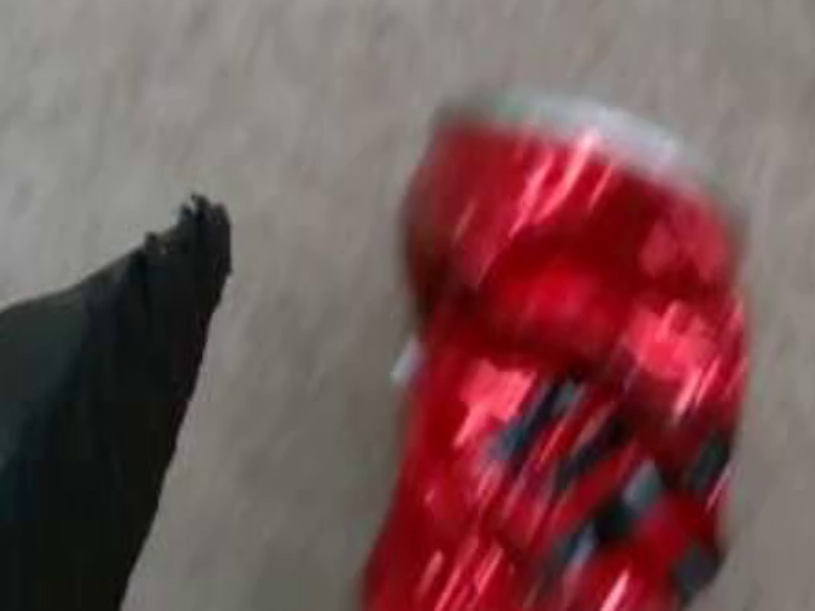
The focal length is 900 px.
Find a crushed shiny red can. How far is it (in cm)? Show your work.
Location: (560, 459)
Edge pixels: (400, 453), (728, 486)
Size in pixels = √((728 - 400)² + (486 - 453)²) = 330 px
Actual size ≈ 4.6 cm
Distance = focal length · actual size / size in pixels = 900 · 4.6 / 330 = 12.5 cm
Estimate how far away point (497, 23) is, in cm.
19.9
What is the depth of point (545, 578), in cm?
11.2
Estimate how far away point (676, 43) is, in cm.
20.3
